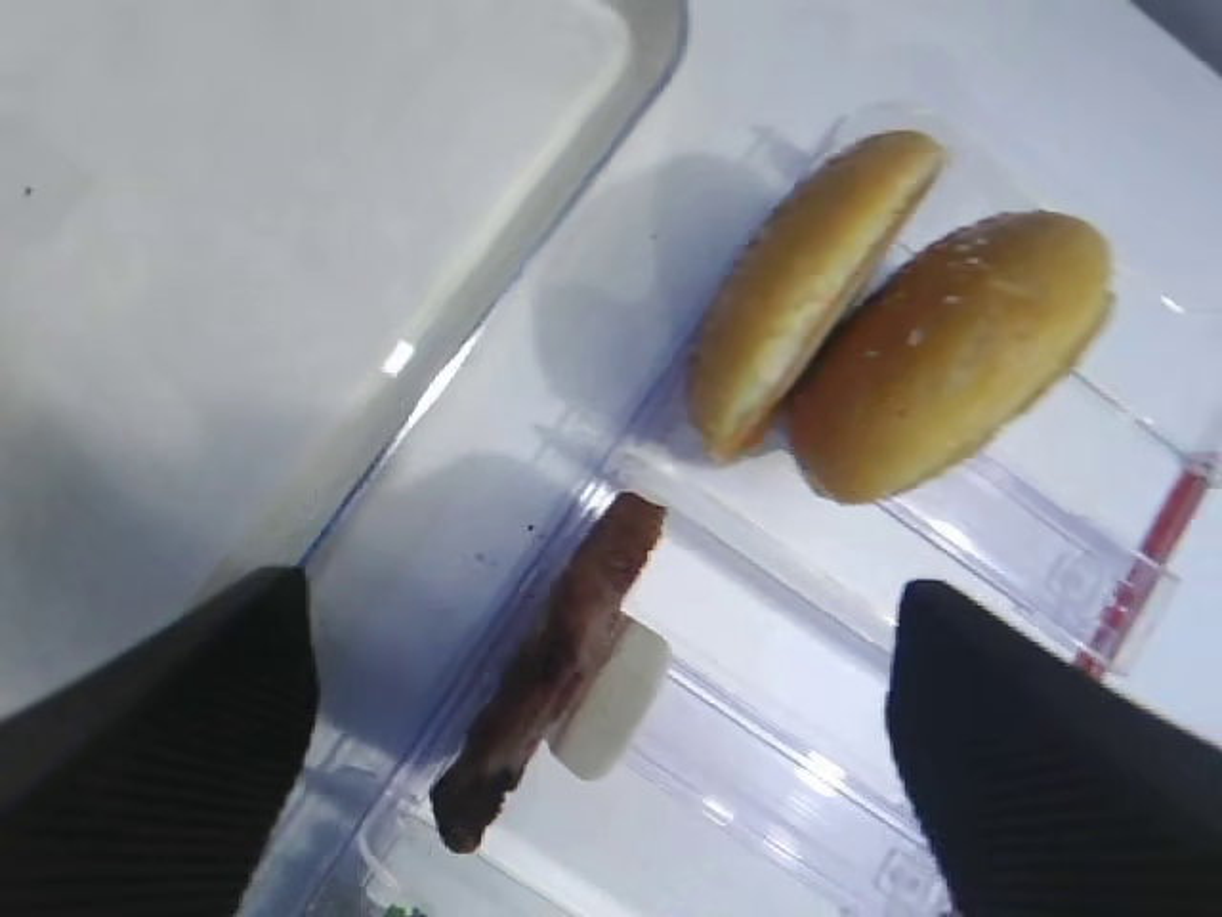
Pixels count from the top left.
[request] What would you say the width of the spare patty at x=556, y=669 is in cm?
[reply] 1.6
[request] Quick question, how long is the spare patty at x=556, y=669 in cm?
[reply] 8.6
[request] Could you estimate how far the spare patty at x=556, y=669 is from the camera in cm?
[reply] 19.1
